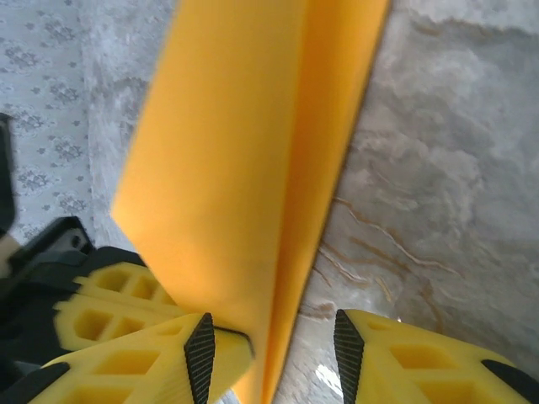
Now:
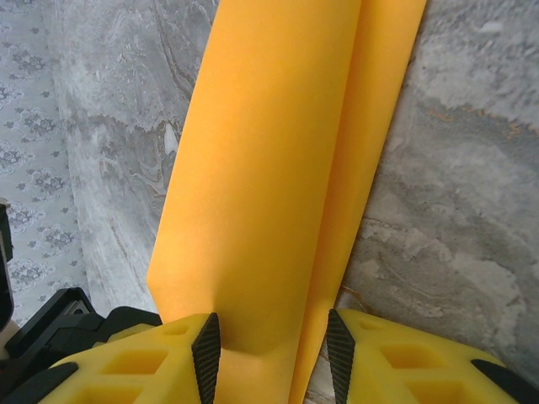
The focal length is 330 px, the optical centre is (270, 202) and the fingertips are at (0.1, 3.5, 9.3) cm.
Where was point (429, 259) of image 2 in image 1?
[411, 158]
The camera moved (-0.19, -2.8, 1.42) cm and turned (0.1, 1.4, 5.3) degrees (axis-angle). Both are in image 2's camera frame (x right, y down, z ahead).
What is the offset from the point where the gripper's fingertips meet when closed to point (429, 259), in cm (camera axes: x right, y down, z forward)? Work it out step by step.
Match in image 1: (411, 158)
Lens distortion: small
Without the rotation = (411, 158) rotated by (-0.1, -1.4, -5.3) degrees = (397, 147)
Shift in y = 147 - 259 = -112 px
Pixels from centre = 147 - 202 = -55 px
Depth = (focal length * move down - pixels from centre * move ahead) / shift = (330 * (-2.8) - (-55) * 1.42) / (-112) = (-924 - (-78.1)) / (-112) = -845.9 / (-112) = 7.6 cm
Right of the camera = (x - centre x) * depth / focal length = (429 - 270) * 7.6 / 330 = 3.7 cm
Down from the camera = (y - centre y) * depth / focal length = (259 - 202) * 7.6 / 330 = 1.3 cm
Offset = (right, down, depth) - fingertips = (3.7, 1.3, 7.6) - (0.1, 3.5, 9.3) = (3.6, -2.2, -1.7) cm
Would closing now pinch that exact spot? no
